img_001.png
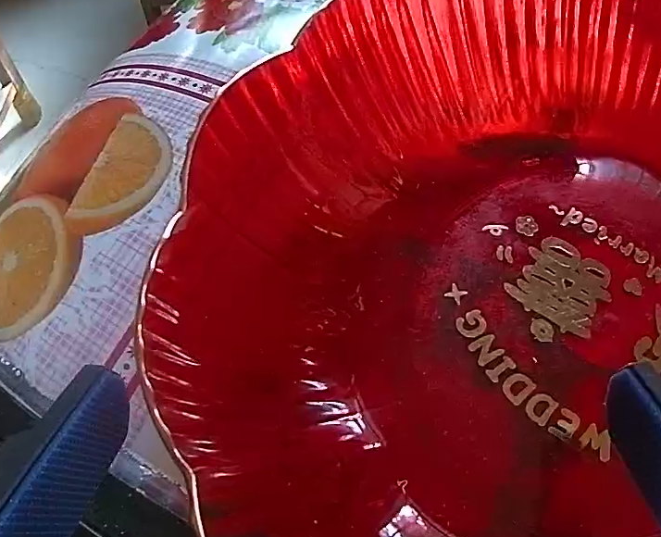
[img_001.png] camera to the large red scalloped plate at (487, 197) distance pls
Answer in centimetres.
15.8cm
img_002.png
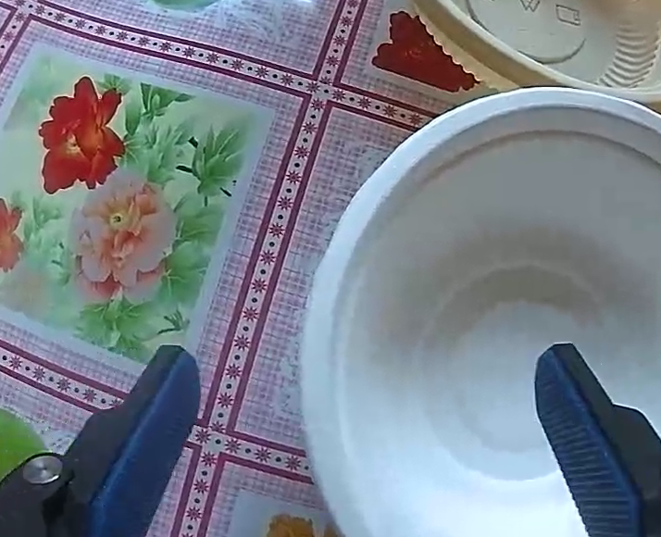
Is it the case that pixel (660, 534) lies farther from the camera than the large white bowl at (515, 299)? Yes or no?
no
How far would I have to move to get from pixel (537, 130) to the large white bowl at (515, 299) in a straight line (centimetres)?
6.2cm
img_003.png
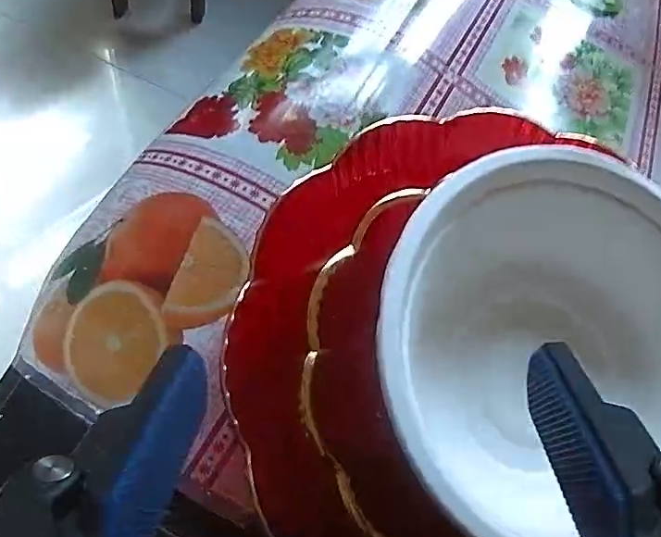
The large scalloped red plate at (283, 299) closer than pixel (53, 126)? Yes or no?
yes
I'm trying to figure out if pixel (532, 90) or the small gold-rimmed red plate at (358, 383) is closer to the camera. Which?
the small gold-rimmed red plate at (358, 383)
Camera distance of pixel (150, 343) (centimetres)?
19.5cm
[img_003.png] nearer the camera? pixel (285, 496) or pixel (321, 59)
pixel (285, 496)
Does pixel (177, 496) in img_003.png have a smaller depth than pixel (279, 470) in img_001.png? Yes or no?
no
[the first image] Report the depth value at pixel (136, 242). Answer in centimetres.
15.0cm
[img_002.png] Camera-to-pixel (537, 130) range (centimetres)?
14.7cm
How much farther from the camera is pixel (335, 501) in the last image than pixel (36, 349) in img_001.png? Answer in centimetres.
2.7cm
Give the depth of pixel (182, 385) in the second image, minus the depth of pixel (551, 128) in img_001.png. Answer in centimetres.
-5.9cm
